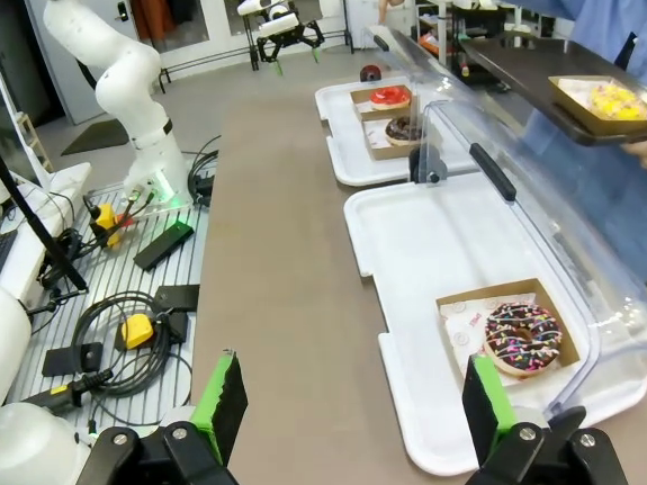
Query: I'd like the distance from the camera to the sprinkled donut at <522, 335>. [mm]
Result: 415mm.
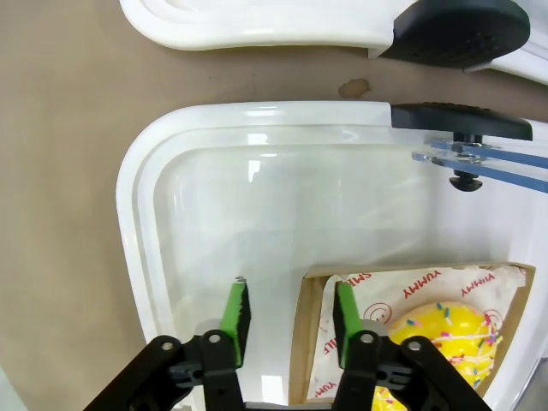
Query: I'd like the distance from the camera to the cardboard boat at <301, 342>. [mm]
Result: 174mm.
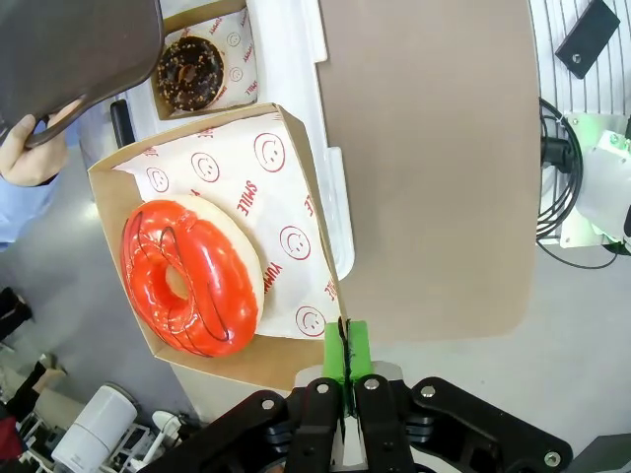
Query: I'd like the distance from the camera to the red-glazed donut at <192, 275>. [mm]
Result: 155mm.
